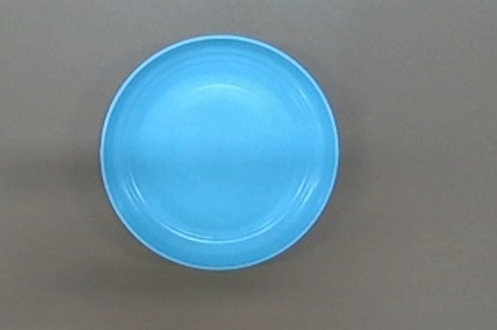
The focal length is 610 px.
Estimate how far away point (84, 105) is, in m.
0.51
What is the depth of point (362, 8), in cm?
48.8
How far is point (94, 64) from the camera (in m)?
0.50
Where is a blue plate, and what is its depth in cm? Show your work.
Pixel: (218, 143)
Edges: (102, 152), (337, 152)
Apparent span = 337 - 102 = 235 px
Actual span ≈ 19.6 cm
Depth = focal length · actual span / apparent span = 610 · 19.6 / 235 = 50.9 cm
